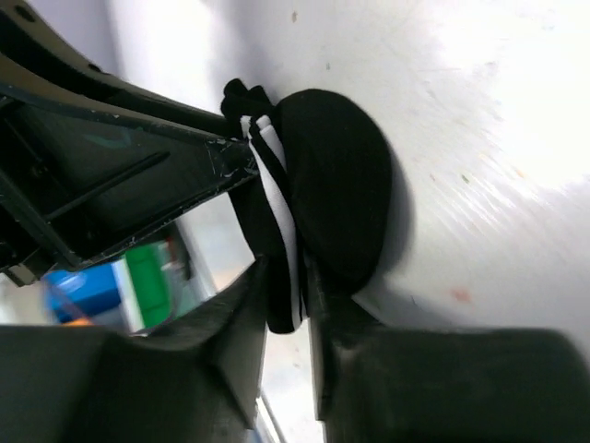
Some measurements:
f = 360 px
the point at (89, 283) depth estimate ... 2.244 m
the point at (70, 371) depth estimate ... 0.035 m
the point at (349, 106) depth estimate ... 0.108 m
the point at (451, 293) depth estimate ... 0.094 m
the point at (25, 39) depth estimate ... 0.144 m
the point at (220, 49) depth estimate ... 0.186 m
